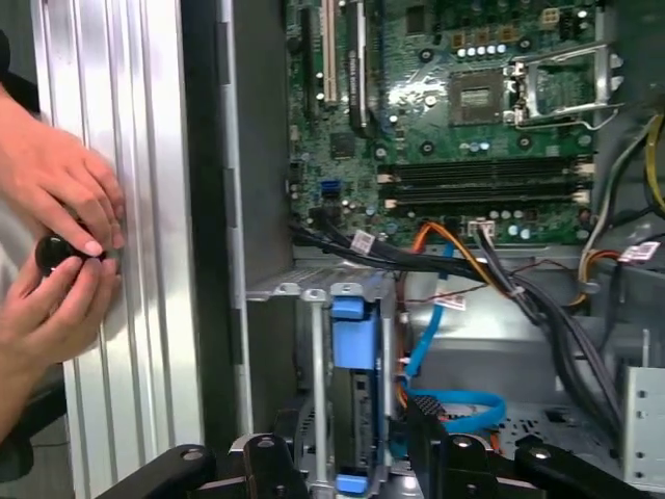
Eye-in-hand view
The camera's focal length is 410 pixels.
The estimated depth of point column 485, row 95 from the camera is 327mm.
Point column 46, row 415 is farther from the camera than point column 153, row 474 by 618mm.
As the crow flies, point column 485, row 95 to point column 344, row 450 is 281mm.
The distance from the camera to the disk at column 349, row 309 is 219mm.
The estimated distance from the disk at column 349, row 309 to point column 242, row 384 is 75mm.
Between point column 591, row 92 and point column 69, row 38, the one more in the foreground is point column 591, row 92.
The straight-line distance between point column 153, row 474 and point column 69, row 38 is 496mm.
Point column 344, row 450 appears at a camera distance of 237mm.
